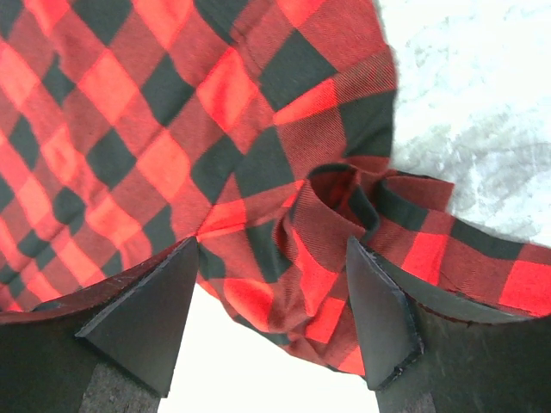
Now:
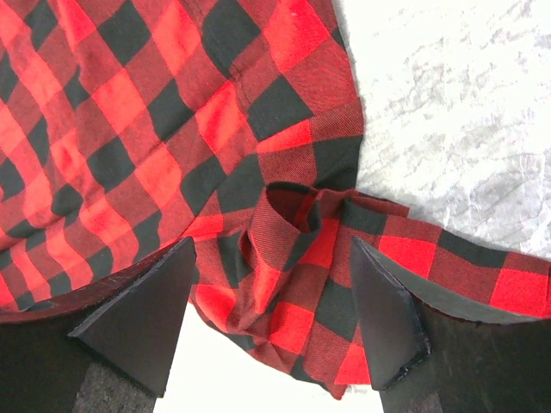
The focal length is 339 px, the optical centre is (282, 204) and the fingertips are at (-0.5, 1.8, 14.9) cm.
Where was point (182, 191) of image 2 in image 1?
[193, 179]
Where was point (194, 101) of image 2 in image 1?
[193, 76]
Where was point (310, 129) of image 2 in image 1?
[334, 89]
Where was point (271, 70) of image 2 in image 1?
[282, 25]
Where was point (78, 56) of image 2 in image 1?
[55, 41]
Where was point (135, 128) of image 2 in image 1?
[130, 116]
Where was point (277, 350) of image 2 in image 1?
[313, 345]
